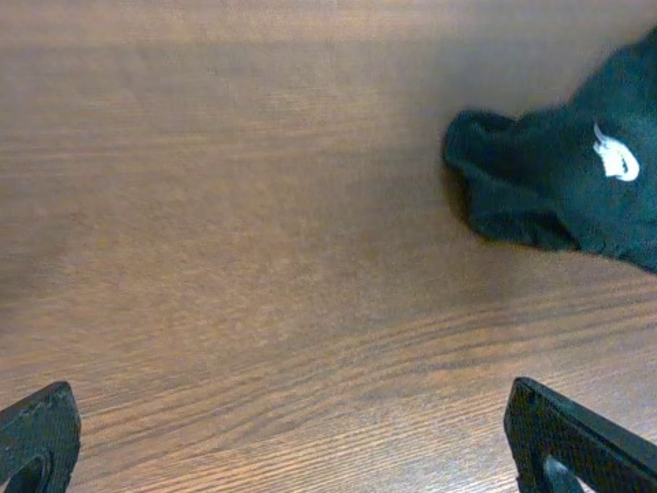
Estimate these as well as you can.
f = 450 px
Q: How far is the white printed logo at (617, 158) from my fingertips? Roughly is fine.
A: ~35 centimetres.
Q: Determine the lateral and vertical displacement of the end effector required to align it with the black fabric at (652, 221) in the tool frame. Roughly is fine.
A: Right 29 centimetres, down 6 centimetres.
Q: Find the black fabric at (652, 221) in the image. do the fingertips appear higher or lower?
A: Lower.
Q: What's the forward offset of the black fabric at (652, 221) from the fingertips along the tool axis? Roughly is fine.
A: ~26 centimetres.
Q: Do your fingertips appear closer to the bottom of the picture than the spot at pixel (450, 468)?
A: No.
